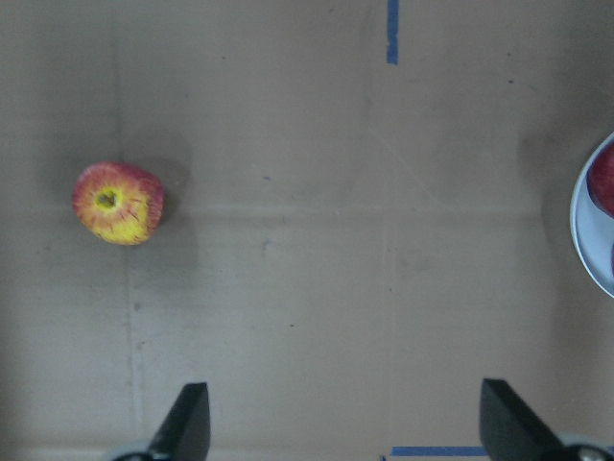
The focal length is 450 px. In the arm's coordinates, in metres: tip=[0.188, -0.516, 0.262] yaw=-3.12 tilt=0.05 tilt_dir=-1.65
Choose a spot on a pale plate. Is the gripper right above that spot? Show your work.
Pale plate: pixel (591, 225)
Going straight down, the gripper lands at: (323, 279)
Error right in the picture: about 0.245 m
Error up in the picture: about 0.046 m
Picture right, in the arm's axes = (cos(yaw), sin(yaw)) = (cos(-3.12), sin(-3.12)) = (-1.000, -0.022)
Picture up, in the arm's axes = (-sin(yaw), cos(yaw)) = (0.022, -1.000)
Move = error right * picture right + error up * picture up = 0.245 * (-1.000, -0.022) + 0.046 * (0.022, -1.000) = (-0.244, -0.051) m
Target = tip + move = (0.188, -0.516) + (-0.244, -0.051) = (-0.056, -0.567) m
Distance to move = sqrt((-0.244)^2 + (-0.051)^2) = 0.249 m
Lined up (within 0.02 m)? 0.249 >= 0.02, so no
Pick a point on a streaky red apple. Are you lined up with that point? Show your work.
Streaky red apple: pixel (118, 197)
Going straight down, the gripper lands at: (323, 279)
Error right in the picture: about -0.160 m
Error up in the picture: about 0.077 m
Picture right, in the arm's axes = (cos(yaw), sin(yaw)) = (cos(-3.12), sin(-3.12)) = (-1.000, -0.022)
Picture up, in the arm's axes = (-sin(yaw), cos(yaw)) = (0.022, -1.000)
Move = error right * picture right + error up * picture up = -0.160 * (-1.000, -0.022) + 0.077 * (0.022, -1.000) = (0.162, -0.073) m
Target = tip + move = (0.188, -0.516) + (0.162, -0.073) = (0.350, -0.589) m
Distance to move = sqrt(0.162^2 + (-0.073)^2) = 0.178 m
Lined up (within 0.02 m)? 0.178 >= 0.02, so no
